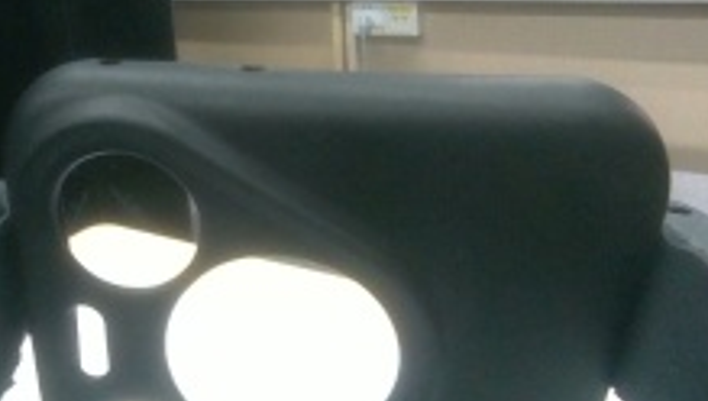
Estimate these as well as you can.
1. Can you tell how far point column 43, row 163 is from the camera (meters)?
0.077 meters
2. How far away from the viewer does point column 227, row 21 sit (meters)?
1.848 meters
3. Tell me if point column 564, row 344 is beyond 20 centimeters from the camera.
no
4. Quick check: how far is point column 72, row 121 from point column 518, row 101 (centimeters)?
5.0 centimeters
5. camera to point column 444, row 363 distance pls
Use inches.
3.5 inches
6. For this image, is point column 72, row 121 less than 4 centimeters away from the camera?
no
